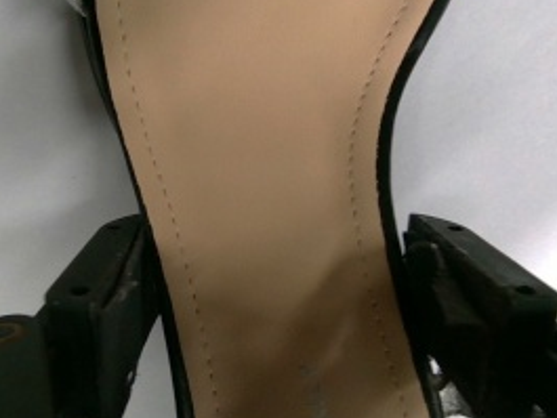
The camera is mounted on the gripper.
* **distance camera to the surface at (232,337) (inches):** 3.2
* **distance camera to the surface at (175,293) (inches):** 3.2
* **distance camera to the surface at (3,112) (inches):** 4.1
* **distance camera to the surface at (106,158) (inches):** 4.3
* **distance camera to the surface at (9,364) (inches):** 2.2
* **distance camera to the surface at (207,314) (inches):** 3.2
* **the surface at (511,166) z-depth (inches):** 5.2
